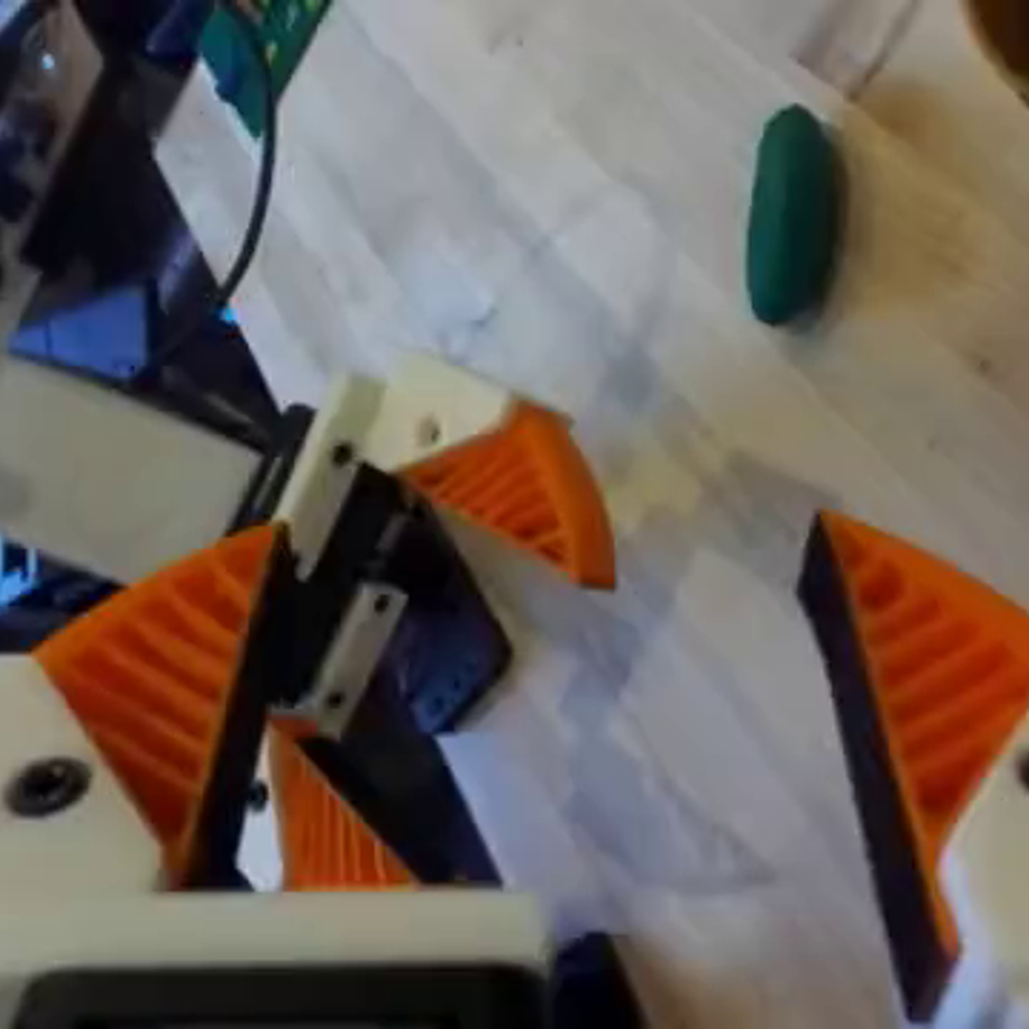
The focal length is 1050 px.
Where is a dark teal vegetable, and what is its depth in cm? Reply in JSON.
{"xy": [793, 210], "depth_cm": 40.9}
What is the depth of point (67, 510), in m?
0.325
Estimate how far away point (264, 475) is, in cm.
33.9
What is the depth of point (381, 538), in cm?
36.3
